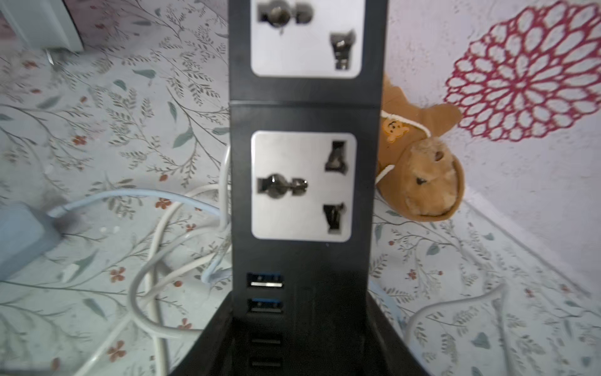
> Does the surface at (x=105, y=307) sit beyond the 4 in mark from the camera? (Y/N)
Y
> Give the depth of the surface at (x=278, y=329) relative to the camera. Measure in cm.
8.3
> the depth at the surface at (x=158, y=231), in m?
0.238
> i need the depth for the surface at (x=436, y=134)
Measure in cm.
32.2
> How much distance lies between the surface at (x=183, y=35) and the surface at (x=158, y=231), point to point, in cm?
35.1
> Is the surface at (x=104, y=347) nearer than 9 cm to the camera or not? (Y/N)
N
